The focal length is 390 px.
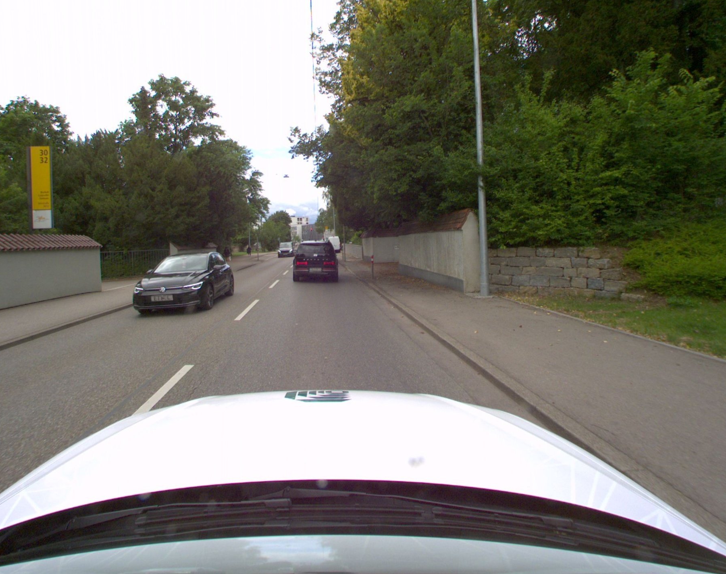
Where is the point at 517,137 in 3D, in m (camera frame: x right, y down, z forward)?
(3.57, -3.49, 9.42)

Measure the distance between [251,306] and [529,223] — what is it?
702 cm

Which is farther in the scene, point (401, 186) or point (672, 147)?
point (401, 186)

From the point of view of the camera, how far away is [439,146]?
12061mm

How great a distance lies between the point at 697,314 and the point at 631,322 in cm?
152

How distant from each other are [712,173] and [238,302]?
11299mm

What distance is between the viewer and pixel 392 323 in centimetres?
773

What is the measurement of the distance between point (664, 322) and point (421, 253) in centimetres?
854

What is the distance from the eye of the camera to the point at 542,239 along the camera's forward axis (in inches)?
394

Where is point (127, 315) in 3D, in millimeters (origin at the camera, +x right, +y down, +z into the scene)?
(-5770, 705, 9014)

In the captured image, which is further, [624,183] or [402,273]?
[402,273]

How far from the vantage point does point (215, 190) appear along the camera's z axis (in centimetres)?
2401

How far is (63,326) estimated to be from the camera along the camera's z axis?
7512 millimetres

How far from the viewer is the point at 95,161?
69.7 feet

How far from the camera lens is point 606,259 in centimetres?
894

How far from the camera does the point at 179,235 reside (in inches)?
942

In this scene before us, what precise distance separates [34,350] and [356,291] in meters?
8.60

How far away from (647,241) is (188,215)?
962 inches

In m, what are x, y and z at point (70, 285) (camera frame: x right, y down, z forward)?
(-9.90, 0.01, 12.09)

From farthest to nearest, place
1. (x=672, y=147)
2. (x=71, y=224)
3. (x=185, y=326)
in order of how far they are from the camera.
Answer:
(x=71, y=224)
(x=672, y=147)
(x=185, y=326)

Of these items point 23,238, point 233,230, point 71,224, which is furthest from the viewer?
point 233,230

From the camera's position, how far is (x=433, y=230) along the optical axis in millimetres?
12911

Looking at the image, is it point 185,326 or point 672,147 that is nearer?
point 185,326
